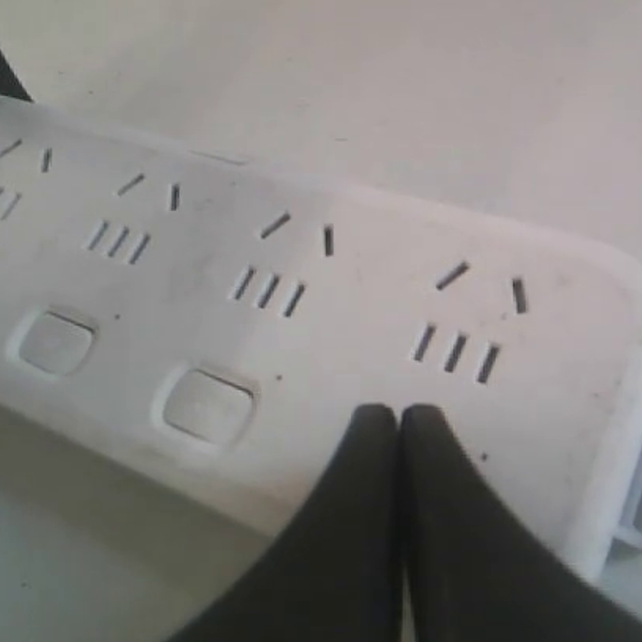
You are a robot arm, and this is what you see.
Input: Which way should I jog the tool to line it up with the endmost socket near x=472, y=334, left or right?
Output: From what I can see, right.
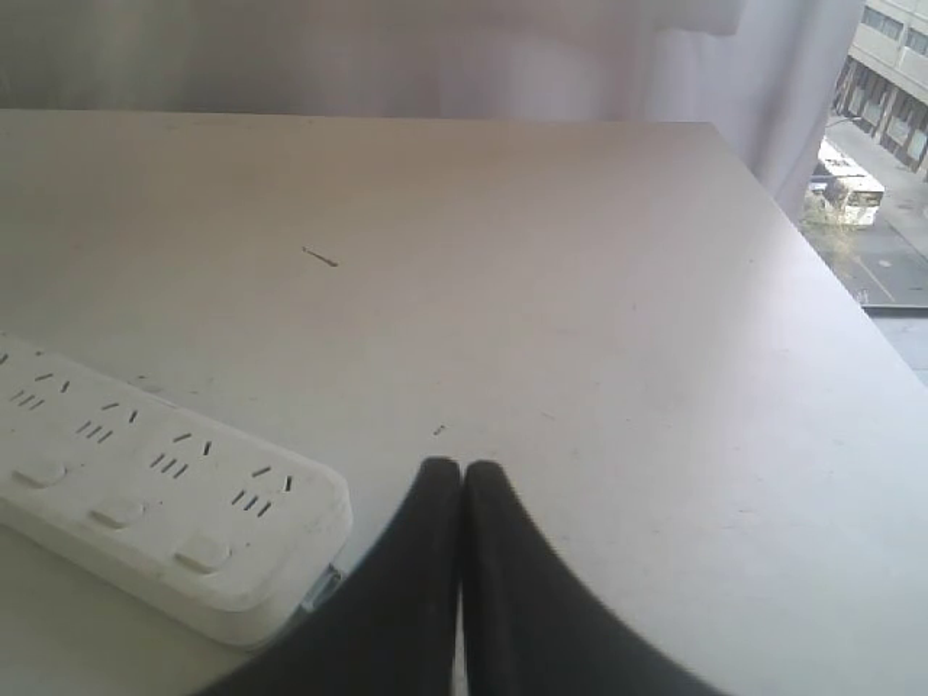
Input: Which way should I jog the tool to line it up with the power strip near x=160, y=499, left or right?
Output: From what I can see, left.
